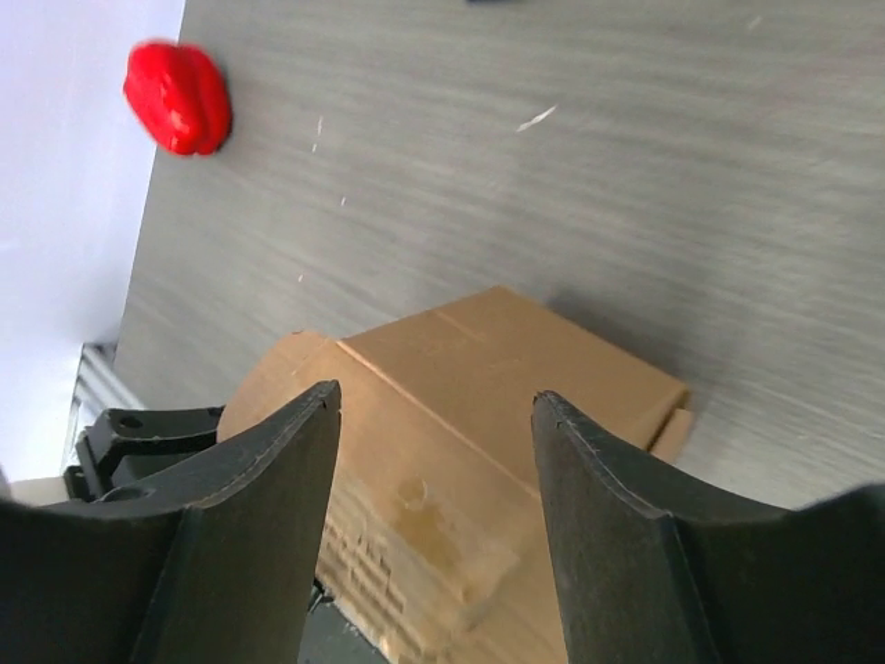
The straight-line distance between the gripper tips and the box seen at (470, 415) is 1.4 inches.
